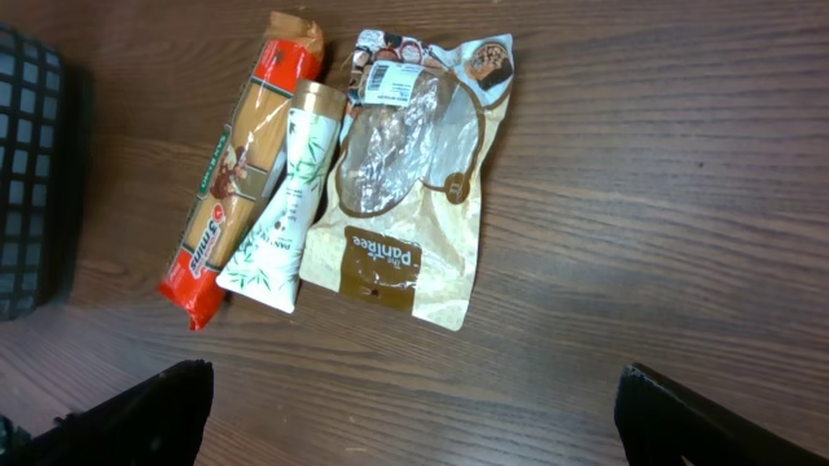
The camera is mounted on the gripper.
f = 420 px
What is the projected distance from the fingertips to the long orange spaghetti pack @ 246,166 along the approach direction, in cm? About 27.5 centimetres
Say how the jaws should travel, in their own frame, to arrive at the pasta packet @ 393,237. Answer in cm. 1.6 centimetres to the left, 7.6 centimetres down, 23.8 centimetres forward
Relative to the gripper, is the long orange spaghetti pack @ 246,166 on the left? Yes
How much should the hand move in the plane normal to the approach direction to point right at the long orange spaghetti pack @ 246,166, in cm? 14.1 centimetres to the left, 2.7 centimetres down
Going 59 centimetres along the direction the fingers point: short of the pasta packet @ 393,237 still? No
